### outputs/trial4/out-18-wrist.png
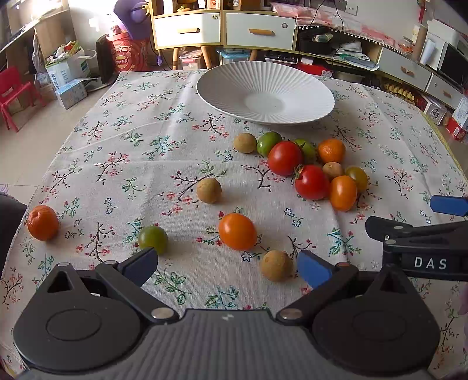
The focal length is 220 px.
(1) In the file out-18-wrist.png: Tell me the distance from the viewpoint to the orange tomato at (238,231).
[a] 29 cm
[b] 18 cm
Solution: b
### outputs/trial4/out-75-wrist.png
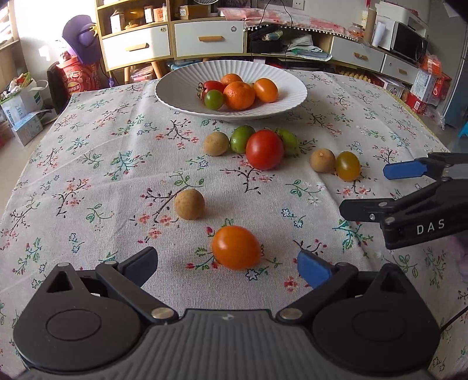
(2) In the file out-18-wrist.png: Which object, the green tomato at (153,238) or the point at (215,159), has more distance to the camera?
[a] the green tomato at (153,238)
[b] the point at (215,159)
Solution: b
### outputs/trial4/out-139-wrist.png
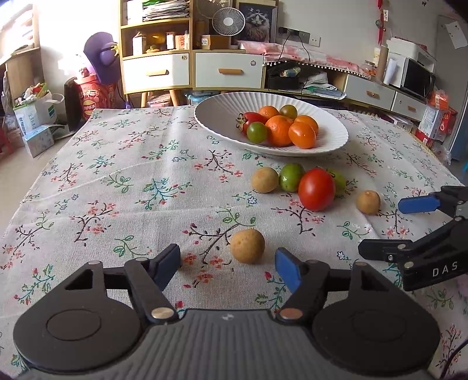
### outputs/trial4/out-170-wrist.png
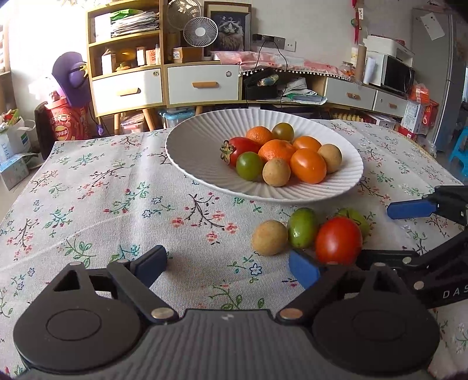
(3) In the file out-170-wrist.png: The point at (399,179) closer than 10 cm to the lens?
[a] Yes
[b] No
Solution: b
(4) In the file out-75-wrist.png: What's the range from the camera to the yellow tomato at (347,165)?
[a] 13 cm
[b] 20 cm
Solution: b
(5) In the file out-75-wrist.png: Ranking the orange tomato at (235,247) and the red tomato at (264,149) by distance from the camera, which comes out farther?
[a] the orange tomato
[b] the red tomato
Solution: b
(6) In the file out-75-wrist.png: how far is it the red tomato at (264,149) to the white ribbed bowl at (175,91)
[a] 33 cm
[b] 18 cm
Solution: b
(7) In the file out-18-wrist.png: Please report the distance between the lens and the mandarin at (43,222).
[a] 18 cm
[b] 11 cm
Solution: a
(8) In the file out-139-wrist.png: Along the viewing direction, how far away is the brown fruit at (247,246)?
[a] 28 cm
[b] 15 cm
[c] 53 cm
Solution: b
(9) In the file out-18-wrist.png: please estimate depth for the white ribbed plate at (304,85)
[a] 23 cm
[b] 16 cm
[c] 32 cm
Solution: c
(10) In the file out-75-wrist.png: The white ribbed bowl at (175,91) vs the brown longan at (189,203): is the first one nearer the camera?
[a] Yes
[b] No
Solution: b
